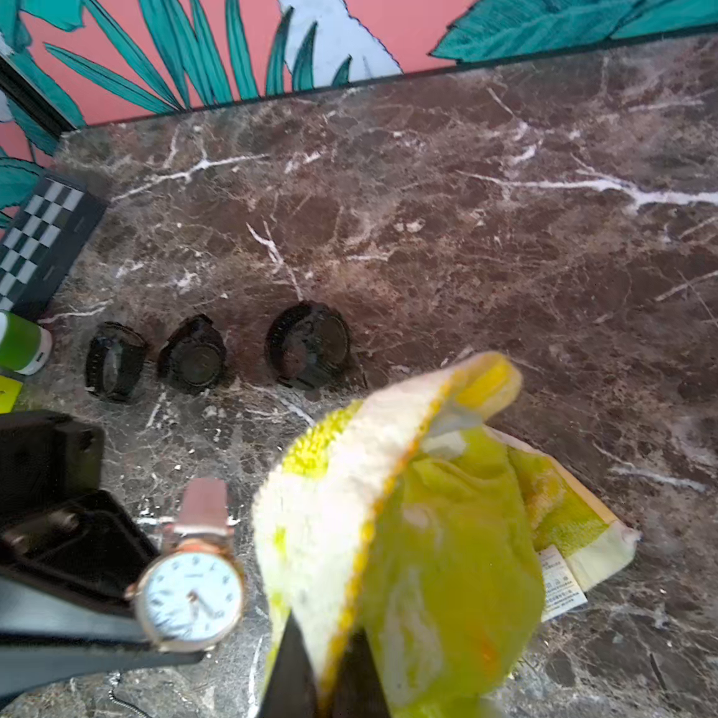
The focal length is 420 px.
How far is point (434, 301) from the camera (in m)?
0.36
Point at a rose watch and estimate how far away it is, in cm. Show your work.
Pixel: (184, 595)
Edge pixels: (141, 575), (234, 558)
Size in the image = √((234 − 141)² + (575 − 558)²) = 95 px
Physical size ≈ 2.6 cm
Depth = focal length × physical size / size in the image = 420 × 2.6 / 95 = 11.5 cm
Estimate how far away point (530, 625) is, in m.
0.23
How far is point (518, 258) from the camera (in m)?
0.34
